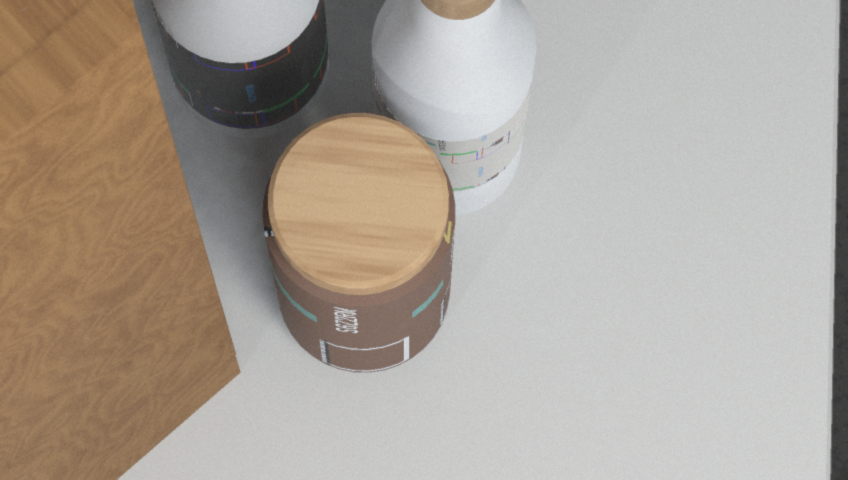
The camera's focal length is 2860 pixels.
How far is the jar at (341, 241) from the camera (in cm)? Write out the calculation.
Actual span ≈ 6.8 cm
Opposite edges: (265, 237), (452, 248)
Apparent span = √((452 - 265)² + (248 - 237)²) = 187 px
Distance = focal length × actual span / apparent span = 2860 × 6.8 / 187 = 104.0 cm
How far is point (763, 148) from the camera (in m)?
1.176
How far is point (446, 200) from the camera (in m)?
1.014
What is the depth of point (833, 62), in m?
1.184
